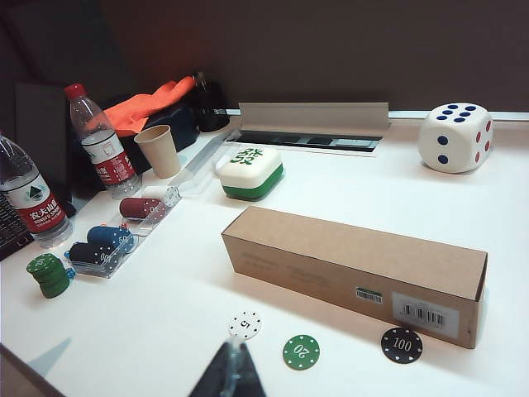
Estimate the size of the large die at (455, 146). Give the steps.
Actual size ≈ 10.6 cm
Edge pixels: (455, 103), (455, 172)
Size in pixels = 172 - 103 = 69 px
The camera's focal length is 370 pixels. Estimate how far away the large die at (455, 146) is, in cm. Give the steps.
Distance = focal length * actual size / size in pixels = 370 * 10.6 / 69 = 56.8 cm
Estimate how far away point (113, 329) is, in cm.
48.1
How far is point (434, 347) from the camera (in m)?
0.36
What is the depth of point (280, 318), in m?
0.43
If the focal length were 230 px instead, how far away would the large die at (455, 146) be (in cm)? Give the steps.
Distance = focal length * actual size / size in pixels = 230 * 10.6 / 69 = 35.3 cm
